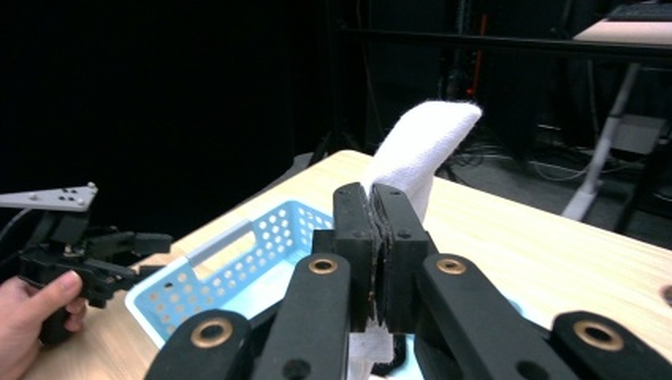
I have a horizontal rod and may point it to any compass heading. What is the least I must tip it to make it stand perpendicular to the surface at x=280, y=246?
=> 6°.
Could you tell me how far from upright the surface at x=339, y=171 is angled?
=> 90°.
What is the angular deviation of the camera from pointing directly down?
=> 58°.
